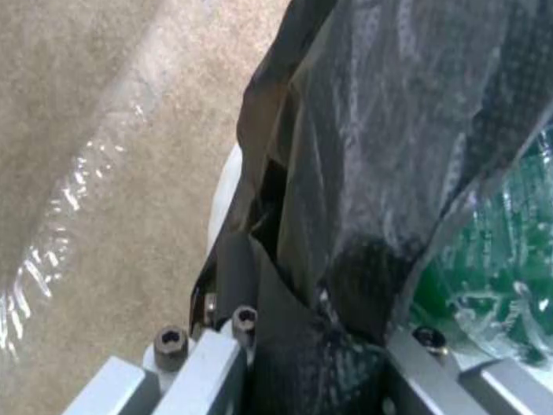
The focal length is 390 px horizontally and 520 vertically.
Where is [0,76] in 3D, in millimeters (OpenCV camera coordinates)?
(-267, -96, 348)

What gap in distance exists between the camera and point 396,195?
71 millimetres

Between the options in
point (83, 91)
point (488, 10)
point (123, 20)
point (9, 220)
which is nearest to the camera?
point (488, 10)

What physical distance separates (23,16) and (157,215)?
0.206 meters

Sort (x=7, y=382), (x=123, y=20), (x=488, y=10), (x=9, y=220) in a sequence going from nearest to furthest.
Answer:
1. (x=488, y=10)
2. (x=7, y=382)
3. (x=9, y=220)
4. (x=123, y=20)

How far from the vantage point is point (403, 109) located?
7.0 cm

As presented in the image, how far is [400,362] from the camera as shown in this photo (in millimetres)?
81

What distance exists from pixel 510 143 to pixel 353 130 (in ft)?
0.081

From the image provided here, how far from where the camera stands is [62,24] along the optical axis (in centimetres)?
39.2

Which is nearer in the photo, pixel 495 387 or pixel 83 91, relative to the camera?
pixel 495 387

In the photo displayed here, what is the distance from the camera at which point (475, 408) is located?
72 mm

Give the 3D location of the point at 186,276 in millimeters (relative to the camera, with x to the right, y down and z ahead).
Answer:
(-91, 52, 383)

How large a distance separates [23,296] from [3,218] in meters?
0.057

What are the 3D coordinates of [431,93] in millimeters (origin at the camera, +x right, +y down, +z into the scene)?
(26, -14, 67)

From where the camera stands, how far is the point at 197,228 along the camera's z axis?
403 millimetres

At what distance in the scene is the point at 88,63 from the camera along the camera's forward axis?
395 millimetres

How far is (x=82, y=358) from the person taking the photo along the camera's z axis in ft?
1.058

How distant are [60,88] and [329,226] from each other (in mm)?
390

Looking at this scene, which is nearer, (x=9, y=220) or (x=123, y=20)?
(x=9, y=220)

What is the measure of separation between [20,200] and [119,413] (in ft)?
1.120

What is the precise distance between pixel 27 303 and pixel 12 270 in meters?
0.026

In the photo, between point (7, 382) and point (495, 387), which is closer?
point (495, 387)

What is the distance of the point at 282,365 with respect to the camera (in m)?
0.078
